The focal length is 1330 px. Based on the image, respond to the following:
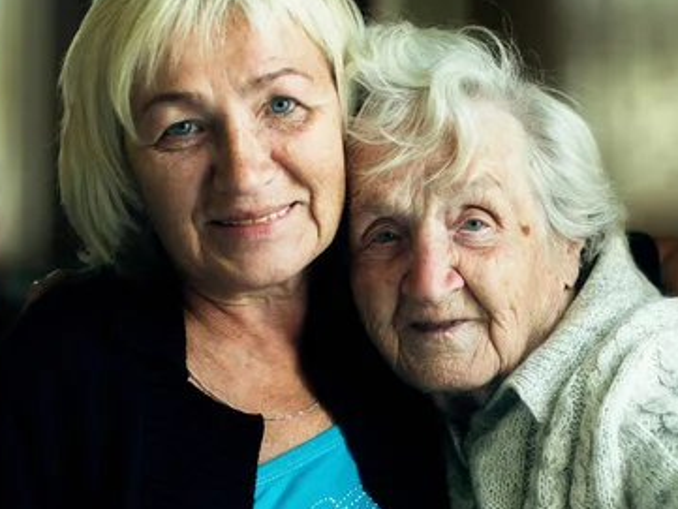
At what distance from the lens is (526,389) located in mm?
1360

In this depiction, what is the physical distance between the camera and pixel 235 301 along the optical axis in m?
1.57

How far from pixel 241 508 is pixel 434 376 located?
0.83 ft

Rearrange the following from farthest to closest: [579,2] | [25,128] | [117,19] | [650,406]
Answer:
[25,128] → [579,2] → [117,19] → [650,406]

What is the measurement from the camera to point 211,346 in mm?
1556

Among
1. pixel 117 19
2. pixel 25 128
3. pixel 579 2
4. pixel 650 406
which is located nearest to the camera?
pixel 650 406

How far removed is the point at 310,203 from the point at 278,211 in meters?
0.04

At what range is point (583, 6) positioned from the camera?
3073 millimetres

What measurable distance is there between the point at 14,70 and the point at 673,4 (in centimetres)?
389

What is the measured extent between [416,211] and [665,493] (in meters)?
0.43

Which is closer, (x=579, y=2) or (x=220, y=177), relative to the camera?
(x=220, y=177)

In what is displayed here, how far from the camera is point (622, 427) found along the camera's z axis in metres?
1.23

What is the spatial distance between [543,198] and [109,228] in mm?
510

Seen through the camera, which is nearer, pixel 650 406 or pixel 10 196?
pixel 650 406

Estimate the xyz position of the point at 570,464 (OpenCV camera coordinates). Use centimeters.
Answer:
(22, 20, 128)

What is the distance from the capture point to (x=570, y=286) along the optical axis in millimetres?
1518

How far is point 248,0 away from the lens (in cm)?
145

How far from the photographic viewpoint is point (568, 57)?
318 cm

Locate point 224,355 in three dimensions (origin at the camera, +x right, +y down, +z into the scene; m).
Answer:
(-0.13, 0.12, 1.56)

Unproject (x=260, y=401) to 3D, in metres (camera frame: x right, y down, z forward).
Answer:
(-0.09, 0.17, 1.54)

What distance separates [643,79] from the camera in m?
2.73

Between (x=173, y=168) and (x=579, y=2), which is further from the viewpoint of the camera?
(x=579, y=2)

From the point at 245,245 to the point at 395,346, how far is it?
0.66ft
